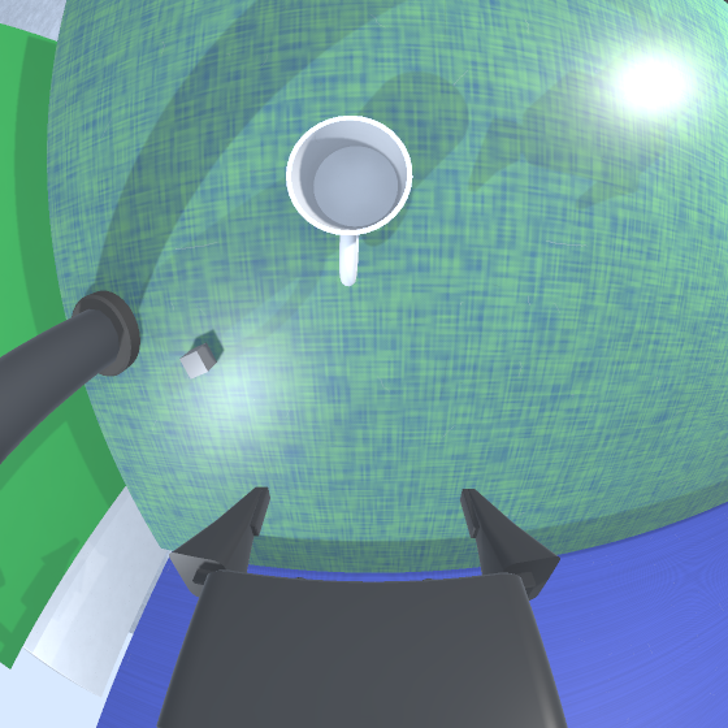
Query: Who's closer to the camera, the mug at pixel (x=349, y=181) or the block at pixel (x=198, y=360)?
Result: Going with the mug.
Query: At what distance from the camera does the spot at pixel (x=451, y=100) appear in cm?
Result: About 21.9 cm.
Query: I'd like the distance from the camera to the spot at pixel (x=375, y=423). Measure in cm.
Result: Estimated at 33.8 cm.
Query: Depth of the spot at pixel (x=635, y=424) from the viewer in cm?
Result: About 33.6 cm from the camera.
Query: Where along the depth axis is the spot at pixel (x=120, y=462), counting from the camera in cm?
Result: Its depth is about 38.1 cm.
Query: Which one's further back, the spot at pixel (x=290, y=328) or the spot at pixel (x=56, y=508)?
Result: It would be the spot at pixel (x=56, y=508).
